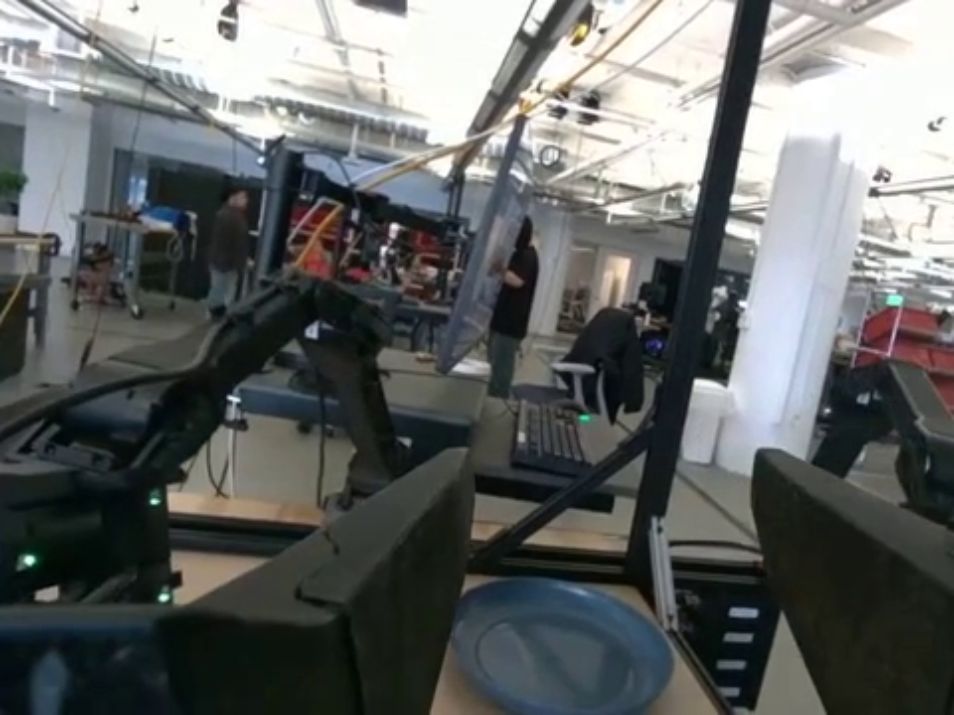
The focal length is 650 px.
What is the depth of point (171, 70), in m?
5.05
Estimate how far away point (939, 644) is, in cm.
6.2
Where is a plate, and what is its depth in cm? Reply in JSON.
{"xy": [561, 652], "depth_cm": 72.5}
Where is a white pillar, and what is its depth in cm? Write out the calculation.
Location: (809, 241)
Opposite edges: (753, 266), (846, 288)
Size in pixels = sqrt((846 - 753)**2 + (288 - 266)**2) = 96 px
Physical size ~ 60.1 cm
Depth = focal length * physical size / size in pixels = 650 * 60.1 / 96 = 406.9 cm
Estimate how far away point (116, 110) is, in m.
5.04
